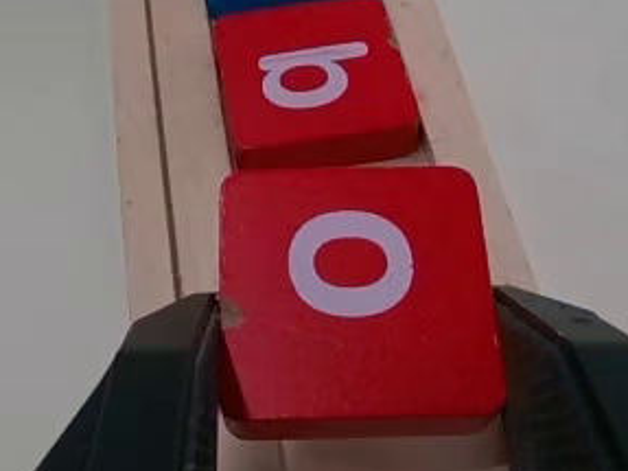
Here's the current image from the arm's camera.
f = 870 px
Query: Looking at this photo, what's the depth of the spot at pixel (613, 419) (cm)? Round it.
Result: 7 centimeters
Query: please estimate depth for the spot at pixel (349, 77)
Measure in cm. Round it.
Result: 14 centimeters
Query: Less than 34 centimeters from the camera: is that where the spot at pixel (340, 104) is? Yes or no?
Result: yes
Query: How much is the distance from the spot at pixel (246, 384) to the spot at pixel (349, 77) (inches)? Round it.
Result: 3 inches
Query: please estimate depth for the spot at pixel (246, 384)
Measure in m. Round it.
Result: 0.09 meters
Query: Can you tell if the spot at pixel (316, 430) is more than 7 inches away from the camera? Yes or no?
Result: no
